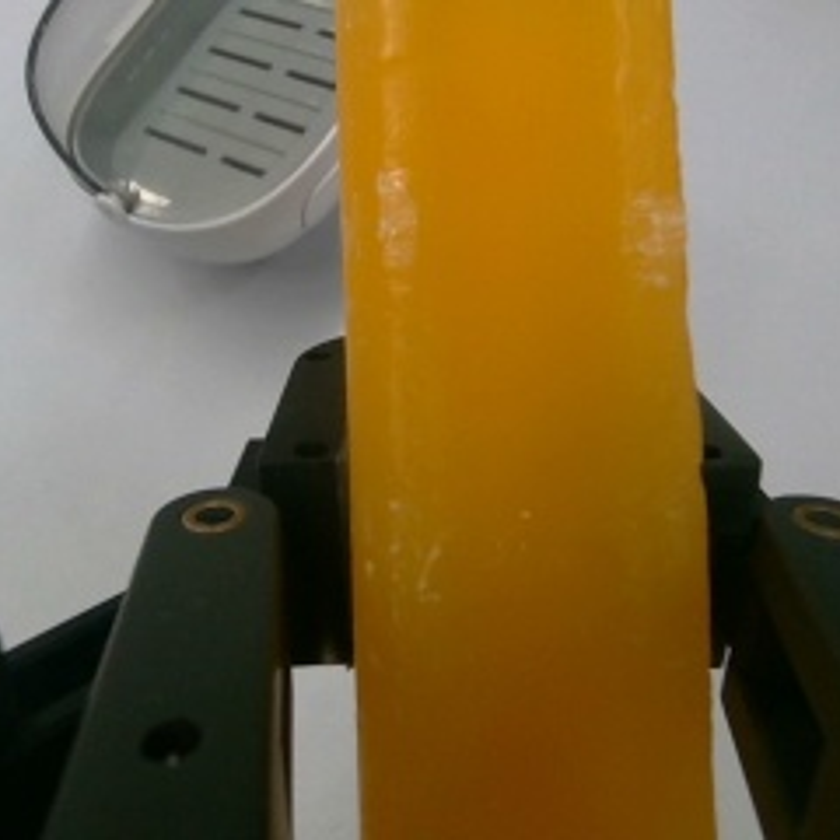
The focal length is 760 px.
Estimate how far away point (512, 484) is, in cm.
7.3
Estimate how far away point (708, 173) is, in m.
0.25
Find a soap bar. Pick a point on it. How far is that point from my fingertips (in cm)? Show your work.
Where the fingertips would meet: at (460, 387), depth ≈ 10.8 cm
Soap bar: at (526, 502), depth ≈ 7.3 cm
Ahead = object depth − fingertip depth = 7.3 − 10.8 = -3.5 cm
Right of the fingertips ≈ 0.5 cm
Down from the fingertips ≈ 1.3 cm
Straight-line distance = √(ahead² + right² + down²) = √((-3.5)² + 0.5² + 1.3²) = 3.8 cm
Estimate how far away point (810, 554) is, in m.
0.07
